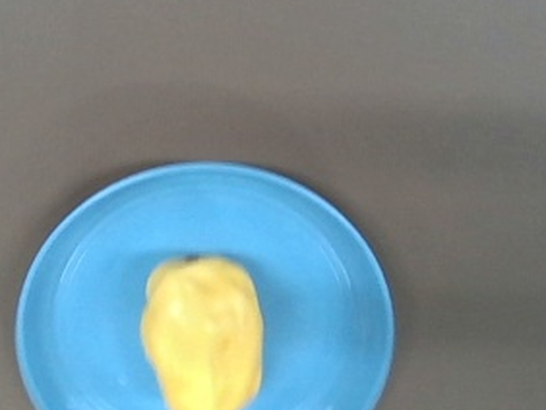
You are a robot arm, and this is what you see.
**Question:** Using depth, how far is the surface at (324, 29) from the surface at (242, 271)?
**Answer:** 12 centimetres

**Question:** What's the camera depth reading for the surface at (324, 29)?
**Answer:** 37 centimetres

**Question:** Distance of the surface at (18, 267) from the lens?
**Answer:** 39 centimetres

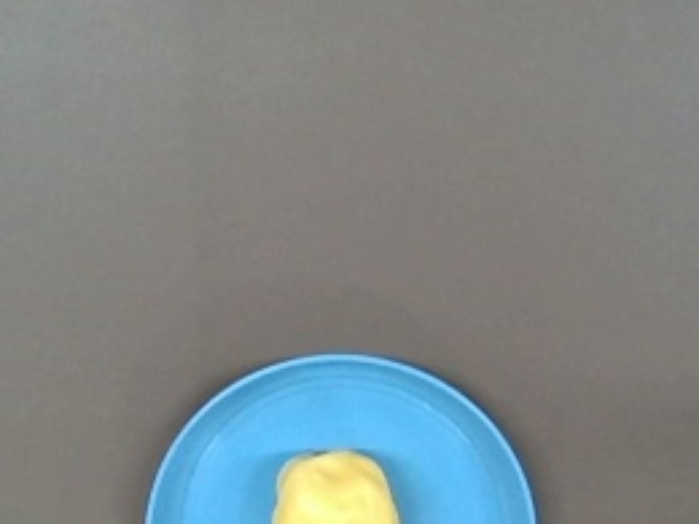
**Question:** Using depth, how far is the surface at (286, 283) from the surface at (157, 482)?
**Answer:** 12 centimetres

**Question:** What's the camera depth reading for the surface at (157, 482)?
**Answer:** 51 centimetres

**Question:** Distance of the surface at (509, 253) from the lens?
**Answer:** 52 centimetres

